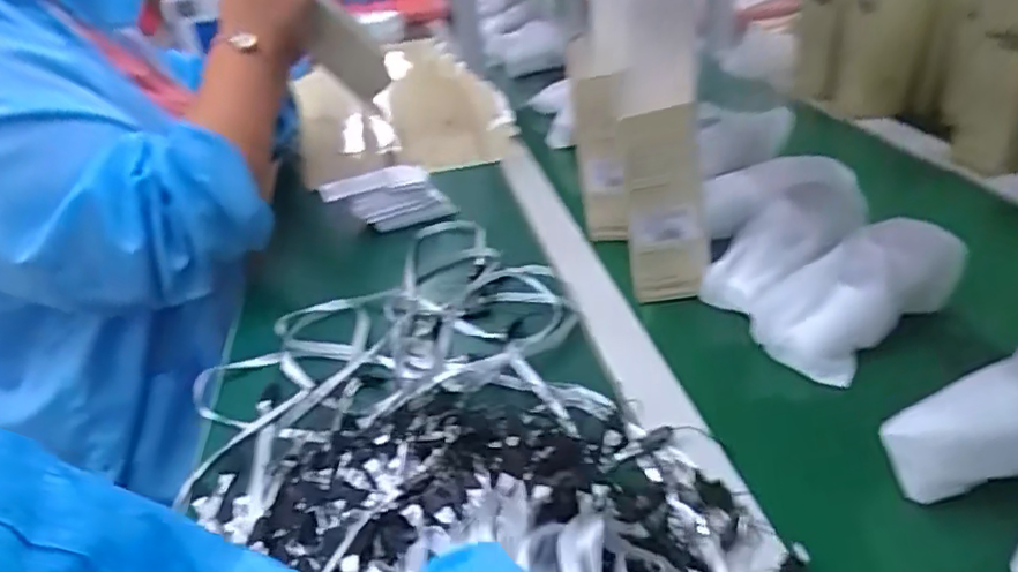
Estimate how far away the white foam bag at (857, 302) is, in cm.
53.0
